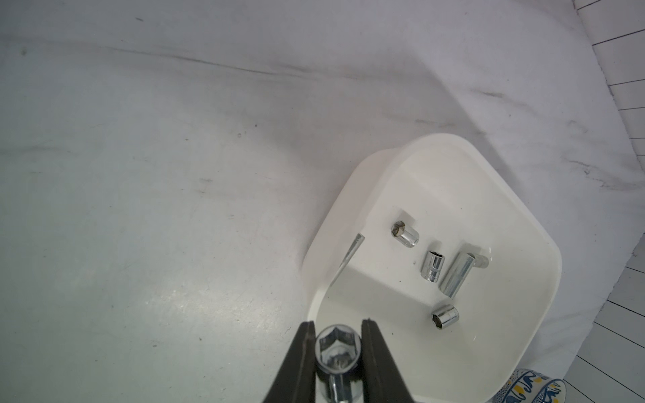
Operator: What distance is pixel column 215, row 319 from the camera at?
Robot: Around 172 millimeters.
Operator: Give the depth of pixel column 182, row 207 relative to the camera.
Robot: Around 147 millimeters.
Operator: depth of pixel column 460, row 351
Robot: Around 252 millimeters.
Operator: What is the depth value of pixel column 325, row 66?
Robot: Around 161 millimeters.
Operator: Tell me the depth offset from pixel column 291, row 78 to pixel column 495, row 297.
Robot: Around 103 millimeters.
